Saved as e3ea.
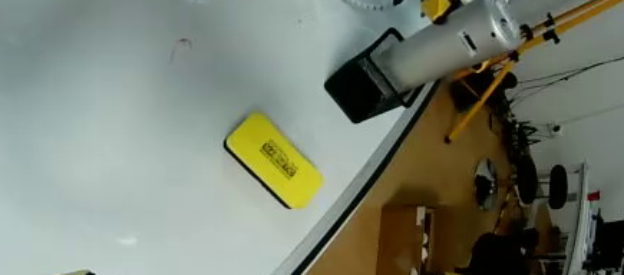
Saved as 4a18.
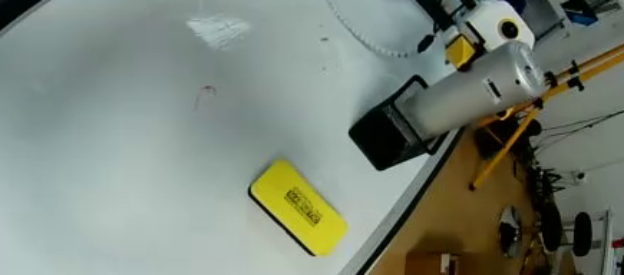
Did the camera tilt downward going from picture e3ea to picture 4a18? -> no
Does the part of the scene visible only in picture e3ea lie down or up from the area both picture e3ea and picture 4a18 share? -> down
